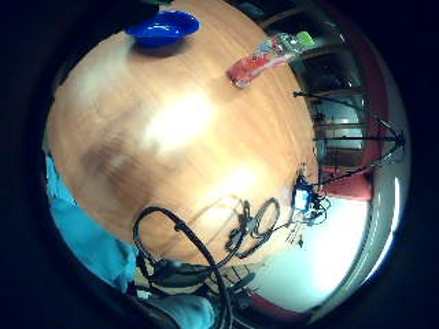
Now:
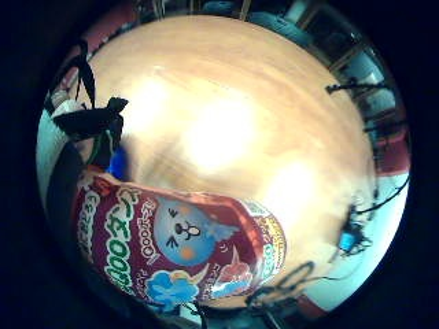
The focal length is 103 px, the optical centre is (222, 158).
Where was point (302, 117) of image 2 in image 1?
[278, 89]
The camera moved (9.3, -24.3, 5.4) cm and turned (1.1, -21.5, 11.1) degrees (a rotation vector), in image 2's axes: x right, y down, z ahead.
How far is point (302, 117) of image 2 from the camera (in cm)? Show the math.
Same point in image 1: (278, 89)
Lens distortion: too large to triangulate
Depth by eye ≈ 21.3 cm
